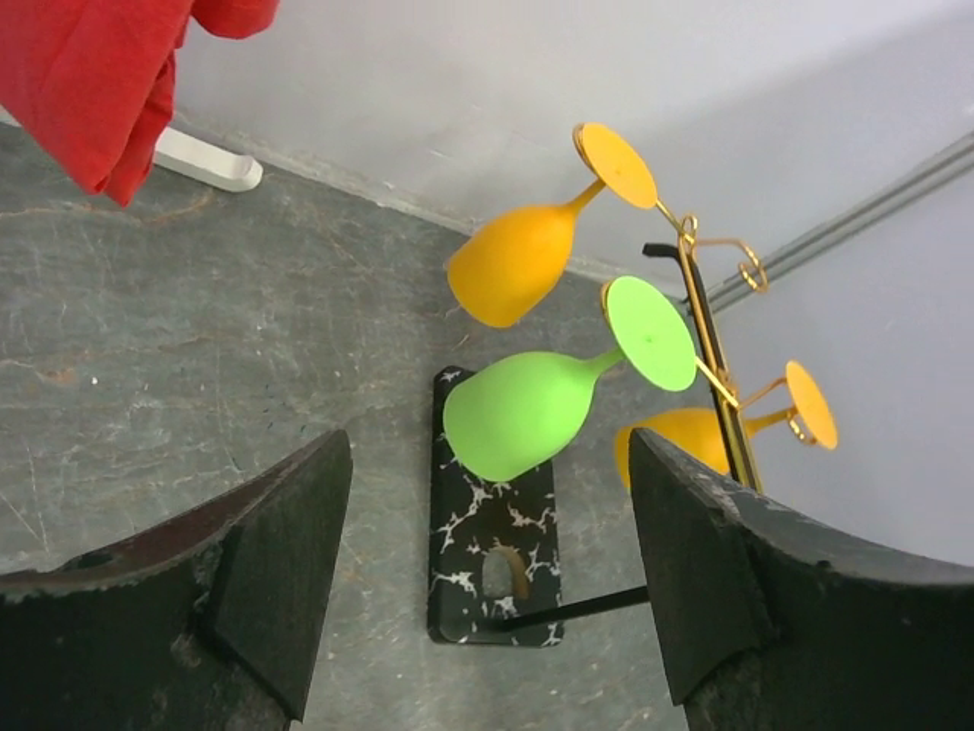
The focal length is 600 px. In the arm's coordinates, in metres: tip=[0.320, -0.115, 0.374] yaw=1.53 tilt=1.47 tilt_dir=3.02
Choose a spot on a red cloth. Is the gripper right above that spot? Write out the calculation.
Red cloth: pixel (85, 64)
Where the gripper would land: (174, 629)
Offset right in the image ≈ -0.133 m
Offset up in the image ≈ 0.179 m
Image right, in the arm's axes = (cos(yaw), sin(yaw)) = (cos(1.53), sin(1.53)) = (0.041, 0.999)
Image up, in the arm's axes = (-sin(yaw), cos(yaw)) = (-0.999, 0.041)
Move = offset right · image right + offset up · image up = -0.133 · (0.041, 0.999) + 0.179 · (-0.999, 0.041) = (-0.184, -0.126) m
New position = tip + move = (0.320, -0.115) + (-0.184, -0.126) = (0.136, -0.241) m
Distance to move = √((-0.184)² + (-0.126)²) = 0.223 m
Lined up (within 0.02 m)? 0.223 ≥ 0.02, so no
